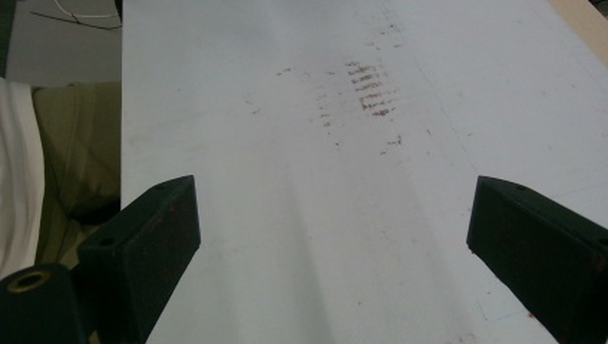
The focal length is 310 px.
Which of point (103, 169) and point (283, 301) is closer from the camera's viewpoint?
point (283, 301)

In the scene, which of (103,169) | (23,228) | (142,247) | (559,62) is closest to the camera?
(142,247)

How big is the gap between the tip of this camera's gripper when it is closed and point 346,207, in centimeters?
14.6

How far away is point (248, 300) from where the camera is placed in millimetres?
221

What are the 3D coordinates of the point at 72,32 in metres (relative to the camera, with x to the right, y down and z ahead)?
(-0.908, -0.547, 1.214)

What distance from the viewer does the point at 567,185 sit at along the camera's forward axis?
27.0 centimetres

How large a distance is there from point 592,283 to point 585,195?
27.7 centimetres

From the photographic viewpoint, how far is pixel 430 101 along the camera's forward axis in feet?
1.003

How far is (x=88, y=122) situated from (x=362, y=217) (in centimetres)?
35.8

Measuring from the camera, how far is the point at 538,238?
0.238 ft

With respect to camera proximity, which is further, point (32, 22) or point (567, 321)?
point (32, 22)

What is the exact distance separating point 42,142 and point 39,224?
0.372ft

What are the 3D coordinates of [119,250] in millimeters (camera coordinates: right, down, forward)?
(-35, 15, 60)

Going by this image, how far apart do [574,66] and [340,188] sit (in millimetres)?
299

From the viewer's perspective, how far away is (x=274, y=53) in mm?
327

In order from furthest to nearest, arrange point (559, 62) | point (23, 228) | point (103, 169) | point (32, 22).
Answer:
point (32, 22) > point (103, 169) > point (559, 62) > point (23, 228)

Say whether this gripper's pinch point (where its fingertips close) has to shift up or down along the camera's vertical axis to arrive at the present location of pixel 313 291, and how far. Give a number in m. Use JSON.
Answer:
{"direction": "down", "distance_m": 0.081}

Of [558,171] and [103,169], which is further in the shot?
[103,169]

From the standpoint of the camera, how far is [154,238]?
2.78 inches

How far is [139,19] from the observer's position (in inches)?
13.53

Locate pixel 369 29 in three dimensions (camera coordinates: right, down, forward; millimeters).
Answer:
(73, -159, 348)

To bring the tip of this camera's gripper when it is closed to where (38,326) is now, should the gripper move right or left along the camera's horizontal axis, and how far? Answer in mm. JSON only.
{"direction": "left", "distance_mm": 51}

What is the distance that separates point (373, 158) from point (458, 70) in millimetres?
146

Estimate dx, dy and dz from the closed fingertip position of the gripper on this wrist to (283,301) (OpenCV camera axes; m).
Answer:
(-0.023, 0.086, 0.109)

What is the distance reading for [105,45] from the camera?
1186 mm

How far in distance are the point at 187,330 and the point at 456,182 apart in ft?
0.787

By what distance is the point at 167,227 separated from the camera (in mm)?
76
